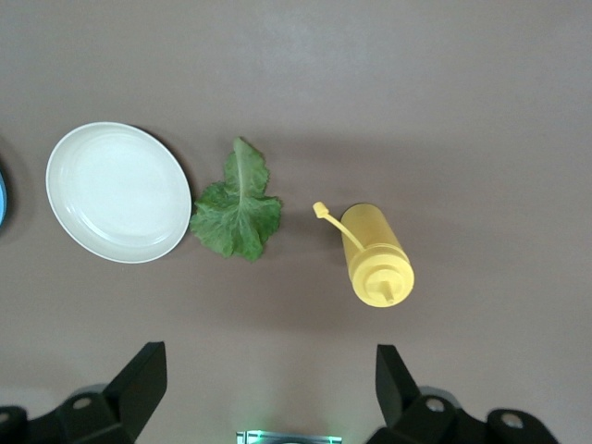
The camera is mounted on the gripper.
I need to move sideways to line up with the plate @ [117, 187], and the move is 238 millimetres left.
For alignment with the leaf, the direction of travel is left.
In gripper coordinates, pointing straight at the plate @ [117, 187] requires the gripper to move up.
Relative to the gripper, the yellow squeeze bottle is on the right.
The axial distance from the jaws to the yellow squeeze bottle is 180 millimetres.
